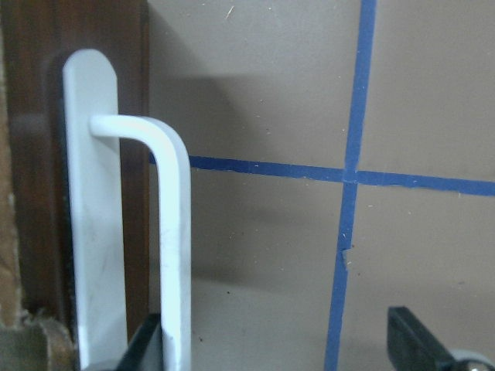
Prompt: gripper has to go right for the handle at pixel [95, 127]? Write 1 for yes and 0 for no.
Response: 0

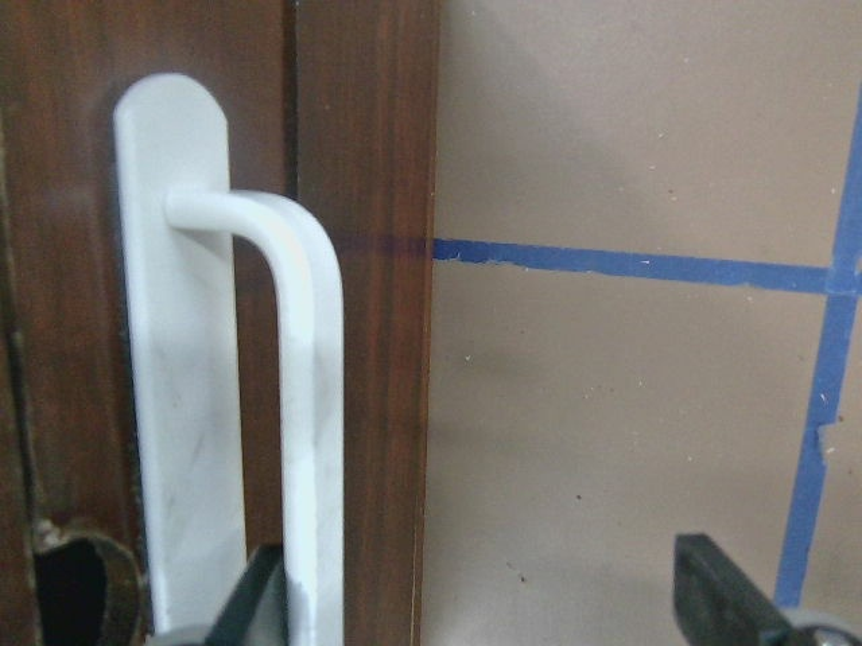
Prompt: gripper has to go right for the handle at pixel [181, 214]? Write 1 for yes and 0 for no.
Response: 0

